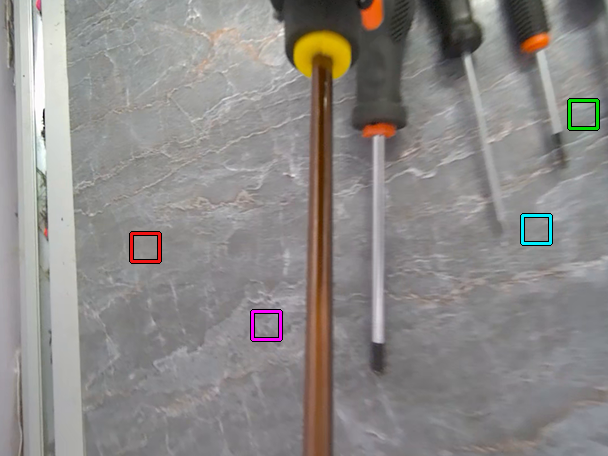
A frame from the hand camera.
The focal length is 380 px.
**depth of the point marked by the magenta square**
Depth: 191 millimetres.

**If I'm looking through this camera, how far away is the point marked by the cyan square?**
Looks like 159 millimetres.

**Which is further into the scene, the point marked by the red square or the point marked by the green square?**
The point marked by the red square is further.

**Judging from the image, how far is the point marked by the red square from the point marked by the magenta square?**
~77 millimetres

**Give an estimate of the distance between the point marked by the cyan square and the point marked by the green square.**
Best guess: 51 millimetres.

